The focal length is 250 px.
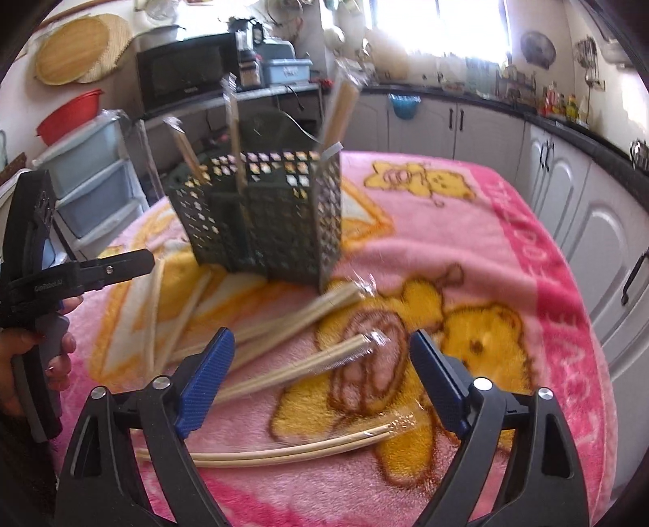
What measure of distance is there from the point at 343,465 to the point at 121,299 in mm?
326

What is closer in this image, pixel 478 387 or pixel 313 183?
pixel 478 387

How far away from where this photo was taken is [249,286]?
0.250 meters

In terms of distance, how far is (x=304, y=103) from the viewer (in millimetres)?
1420

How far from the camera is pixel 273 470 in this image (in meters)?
0.119

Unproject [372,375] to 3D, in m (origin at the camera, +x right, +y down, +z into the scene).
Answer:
(0.037, 0.080, 0.168)

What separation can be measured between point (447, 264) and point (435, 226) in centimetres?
8.9

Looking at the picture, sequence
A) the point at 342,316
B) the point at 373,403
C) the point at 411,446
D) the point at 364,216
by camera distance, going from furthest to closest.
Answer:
the point at 364,216, the point at 342,316, the point at 373,403, the point at 411,446

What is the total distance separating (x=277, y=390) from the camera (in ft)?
0.542

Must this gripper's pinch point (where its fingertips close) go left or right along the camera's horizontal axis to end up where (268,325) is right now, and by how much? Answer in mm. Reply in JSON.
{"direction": "left", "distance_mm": 48}

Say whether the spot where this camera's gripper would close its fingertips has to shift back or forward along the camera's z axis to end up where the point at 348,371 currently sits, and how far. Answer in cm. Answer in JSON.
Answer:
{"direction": "forward", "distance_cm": 4.4}

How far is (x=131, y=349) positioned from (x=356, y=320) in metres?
0.234

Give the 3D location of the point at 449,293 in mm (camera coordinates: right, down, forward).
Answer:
(122, 26, 216)

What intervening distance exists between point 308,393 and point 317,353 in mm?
34

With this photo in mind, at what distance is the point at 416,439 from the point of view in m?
0.126

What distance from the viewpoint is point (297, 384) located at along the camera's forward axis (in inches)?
6.64

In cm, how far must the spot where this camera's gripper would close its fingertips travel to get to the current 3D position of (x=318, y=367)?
6.1

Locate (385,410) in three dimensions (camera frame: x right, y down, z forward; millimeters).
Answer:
(43, 99, 146)

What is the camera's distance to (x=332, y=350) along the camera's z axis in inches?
7.27

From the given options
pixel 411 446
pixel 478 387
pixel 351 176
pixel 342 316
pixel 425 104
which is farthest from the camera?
pixel 425 104

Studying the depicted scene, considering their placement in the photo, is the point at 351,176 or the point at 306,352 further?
the point at 351,176

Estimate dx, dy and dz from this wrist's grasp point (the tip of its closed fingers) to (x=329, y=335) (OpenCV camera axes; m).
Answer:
(0.005, 0.020, 0.070)

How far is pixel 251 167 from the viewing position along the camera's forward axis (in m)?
0.254

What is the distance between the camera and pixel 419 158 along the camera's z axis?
52.4 centimetres

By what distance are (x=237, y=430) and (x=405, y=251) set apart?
9.12 inches

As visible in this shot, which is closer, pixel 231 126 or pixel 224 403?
pixel 224 403

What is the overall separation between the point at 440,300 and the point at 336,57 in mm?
2086
